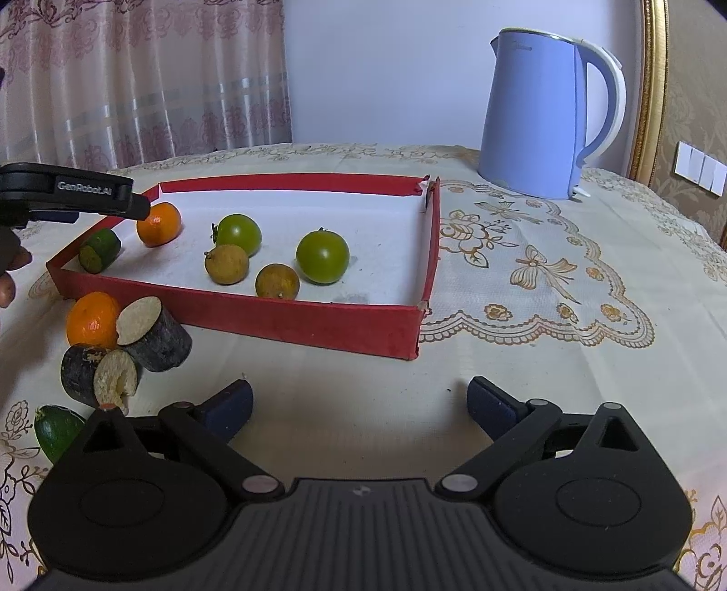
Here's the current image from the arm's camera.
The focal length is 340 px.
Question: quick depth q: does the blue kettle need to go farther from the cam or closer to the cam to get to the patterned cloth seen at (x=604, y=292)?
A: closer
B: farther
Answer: A

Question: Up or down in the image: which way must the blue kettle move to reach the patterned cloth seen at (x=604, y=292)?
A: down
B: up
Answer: A

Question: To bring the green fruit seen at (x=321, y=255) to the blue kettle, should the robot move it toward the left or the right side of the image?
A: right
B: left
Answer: A

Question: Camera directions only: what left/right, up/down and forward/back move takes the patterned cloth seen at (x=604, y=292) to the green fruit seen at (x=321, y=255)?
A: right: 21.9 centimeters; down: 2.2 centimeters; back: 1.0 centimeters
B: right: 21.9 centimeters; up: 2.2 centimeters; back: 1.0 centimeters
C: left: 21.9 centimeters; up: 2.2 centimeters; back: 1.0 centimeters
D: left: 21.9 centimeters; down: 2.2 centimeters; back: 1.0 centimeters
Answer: C

